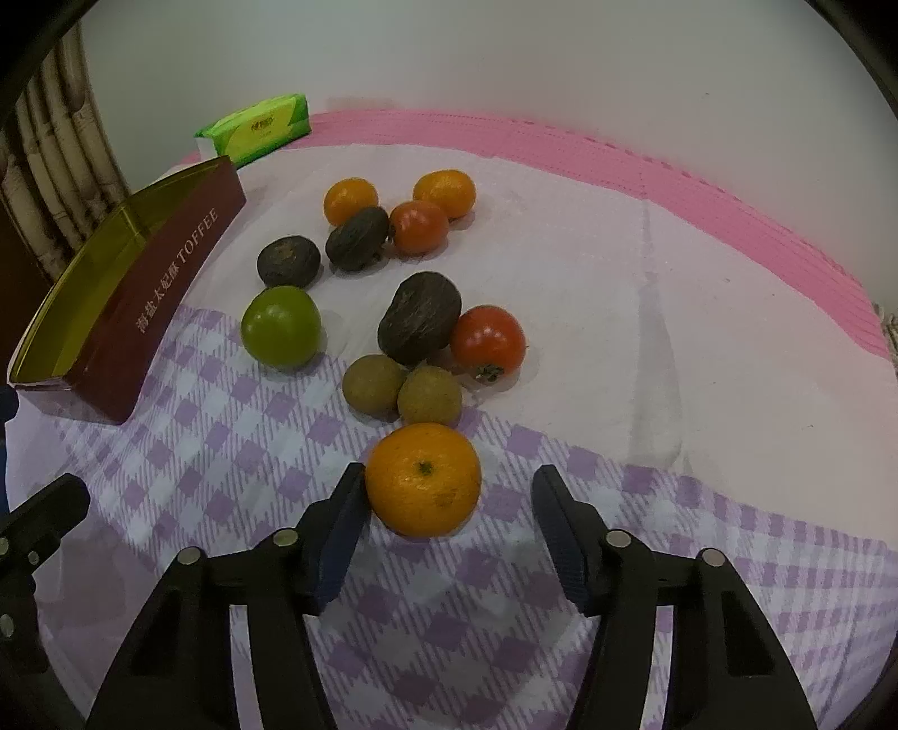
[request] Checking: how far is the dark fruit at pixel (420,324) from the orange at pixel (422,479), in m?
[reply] ~0.056 m
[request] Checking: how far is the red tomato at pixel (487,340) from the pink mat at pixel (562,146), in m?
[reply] ~0.311 m
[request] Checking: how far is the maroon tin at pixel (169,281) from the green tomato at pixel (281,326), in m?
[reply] ~0.128 m
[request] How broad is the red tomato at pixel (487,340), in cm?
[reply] ~2.9 cm
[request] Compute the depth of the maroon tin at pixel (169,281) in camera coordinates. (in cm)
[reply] ~16.4 cm
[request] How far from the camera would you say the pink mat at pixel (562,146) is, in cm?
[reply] ~29.7 cm
